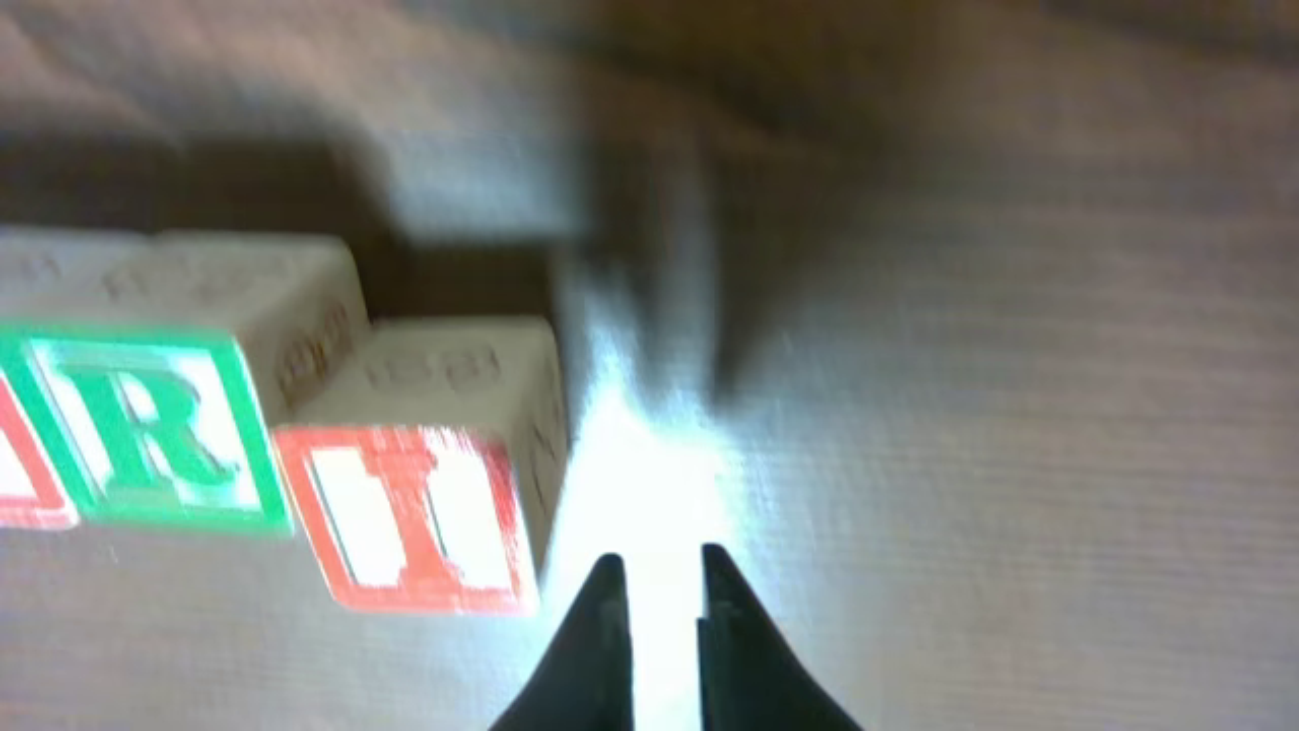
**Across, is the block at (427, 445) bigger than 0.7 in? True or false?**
true

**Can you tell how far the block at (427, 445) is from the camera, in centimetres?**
7.7 cm

